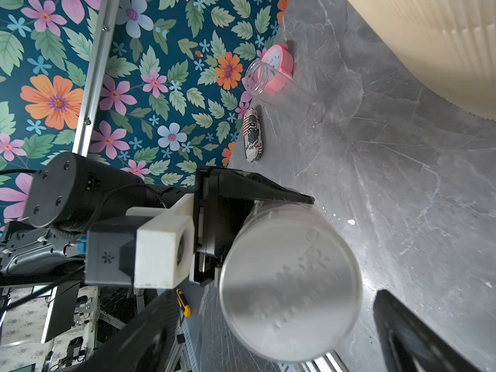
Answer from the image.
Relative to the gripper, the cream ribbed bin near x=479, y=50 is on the right.
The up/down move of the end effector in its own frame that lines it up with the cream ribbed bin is 0.100 metres up.
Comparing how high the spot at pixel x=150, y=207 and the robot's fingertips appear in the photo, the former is higher.
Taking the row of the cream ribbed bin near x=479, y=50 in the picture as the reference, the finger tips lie below it.
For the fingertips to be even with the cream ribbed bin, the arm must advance 0.103 metres.
